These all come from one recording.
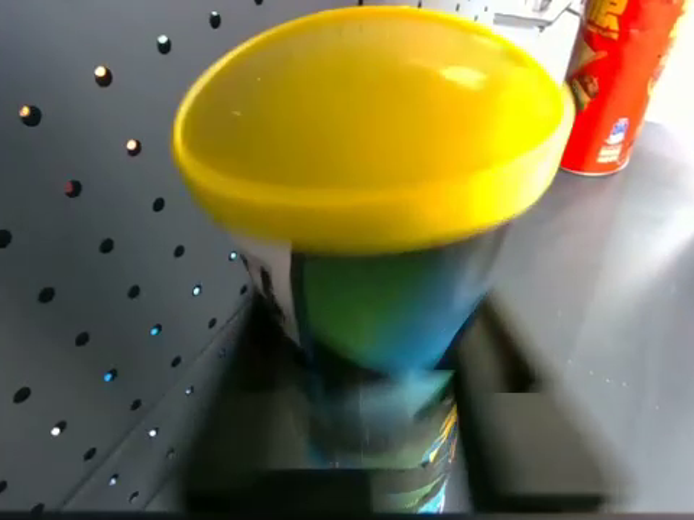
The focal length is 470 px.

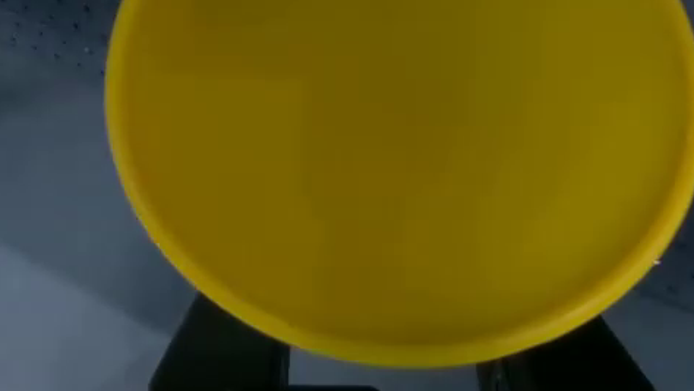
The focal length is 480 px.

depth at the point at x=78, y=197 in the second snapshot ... 325 mm
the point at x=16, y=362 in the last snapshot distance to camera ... 270 mm
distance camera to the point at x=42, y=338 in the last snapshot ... 277 mm
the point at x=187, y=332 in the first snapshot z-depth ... 206 mm
